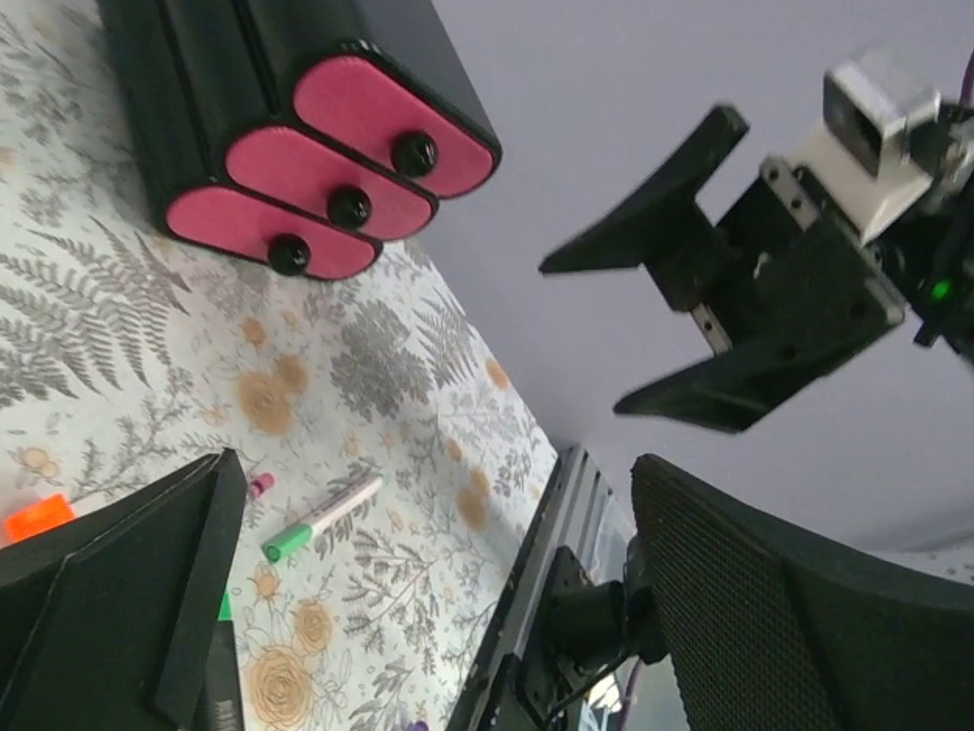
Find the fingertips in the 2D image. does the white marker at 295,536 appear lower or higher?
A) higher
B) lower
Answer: B) lower
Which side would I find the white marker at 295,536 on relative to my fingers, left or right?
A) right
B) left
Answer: B) left
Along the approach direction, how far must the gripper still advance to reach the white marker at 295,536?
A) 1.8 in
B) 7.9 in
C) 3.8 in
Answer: C) 3.8 in
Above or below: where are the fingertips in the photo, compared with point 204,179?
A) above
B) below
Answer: B) below
